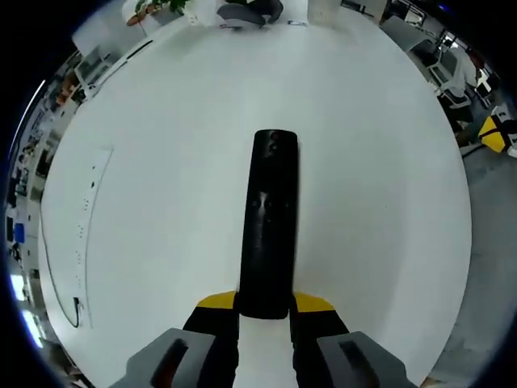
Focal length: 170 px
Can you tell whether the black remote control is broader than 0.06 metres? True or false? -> false
